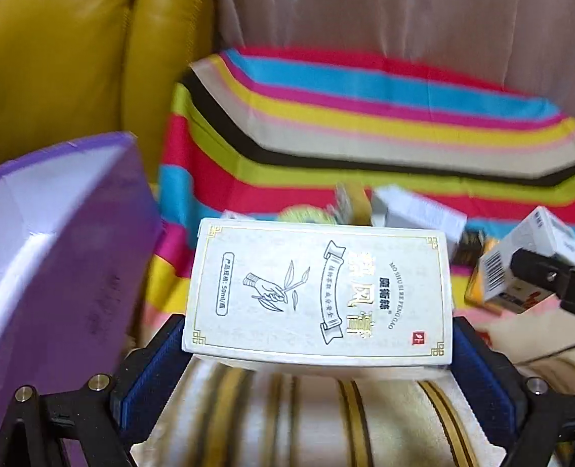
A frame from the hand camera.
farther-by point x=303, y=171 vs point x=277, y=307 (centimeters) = 38.9
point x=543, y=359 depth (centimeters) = 24.0
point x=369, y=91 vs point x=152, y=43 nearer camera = point x=152, y=43
